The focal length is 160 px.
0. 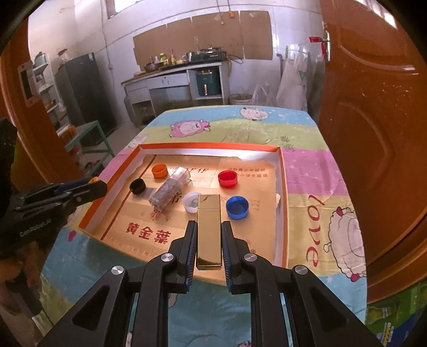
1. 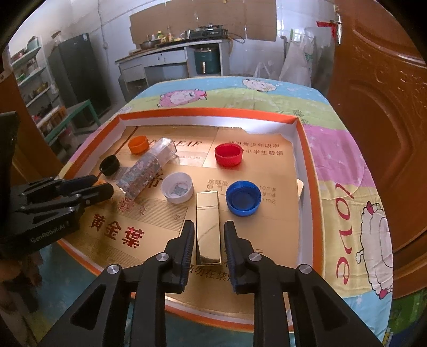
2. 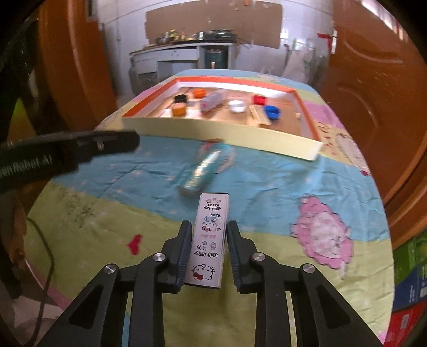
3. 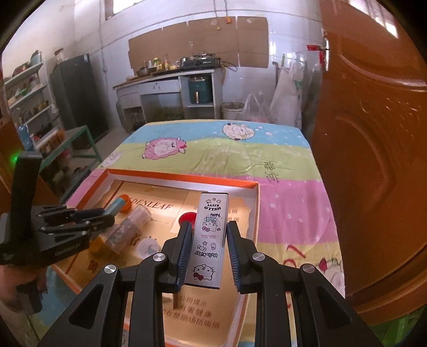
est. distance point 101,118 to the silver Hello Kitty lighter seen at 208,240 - 296.4 cm.
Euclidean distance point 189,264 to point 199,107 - 170.9 cm.
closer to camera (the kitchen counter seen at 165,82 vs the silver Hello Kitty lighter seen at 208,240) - The silver Hello Kitty lighter.
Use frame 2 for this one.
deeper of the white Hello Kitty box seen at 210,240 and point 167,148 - Point 167,148.
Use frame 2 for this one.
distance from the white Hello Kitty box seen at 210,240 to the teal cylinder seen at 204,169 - 8.2 cm.
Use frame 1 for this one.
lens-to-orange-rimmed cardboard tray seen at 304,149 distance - 15.6 cm.
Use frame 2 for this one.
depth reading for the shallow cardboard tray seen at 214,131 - 20.6 cm.
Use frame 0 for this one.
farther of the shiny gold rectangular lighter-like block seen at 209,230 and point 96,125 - Point 96,125.
